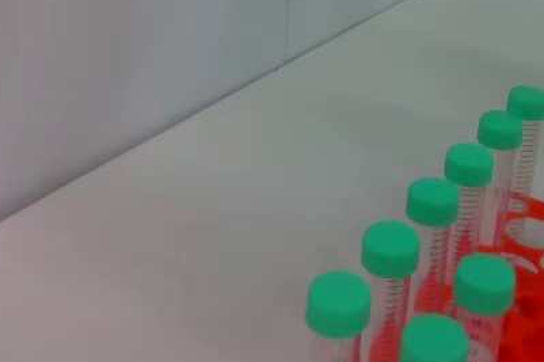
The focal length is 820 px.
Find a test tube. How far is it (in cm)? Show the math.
Location: (339, 294)
Edge pixels: (308, 326), (366, 326)
Apparent size = 366 − 308 = 58 px
True size ≈ 1.9 cm
Distance = focal length × true size ÷ apparent size = 820 × 1.9 ÷ 58 = 26.9 cm
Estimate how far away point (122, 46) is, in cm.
53.5
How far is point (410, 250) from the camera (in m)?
0.29
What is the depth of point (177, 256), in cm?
45.9
